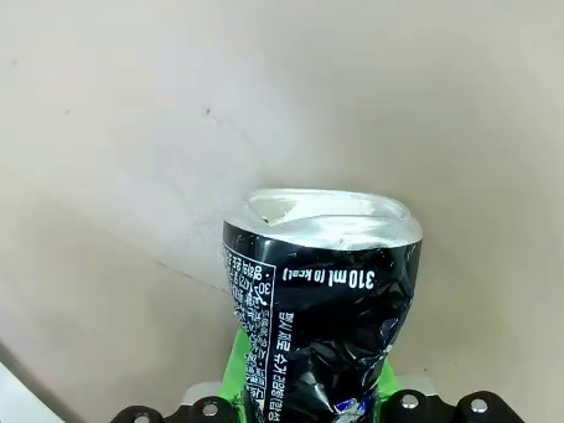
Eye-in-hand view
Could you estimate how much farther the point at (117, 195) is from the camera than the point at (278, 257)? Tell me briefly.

About 5.5 centimetres.

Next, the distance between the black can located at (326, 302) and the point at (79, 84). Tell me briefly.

About 11.7 centimetres, straight-line.

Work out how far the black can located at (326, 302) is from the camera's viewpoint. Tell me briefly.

It's roughly 10.4 centimetres from the lens.

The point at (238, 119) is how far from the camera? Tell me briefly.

It's roughly 15.1 centimetres from the lens.

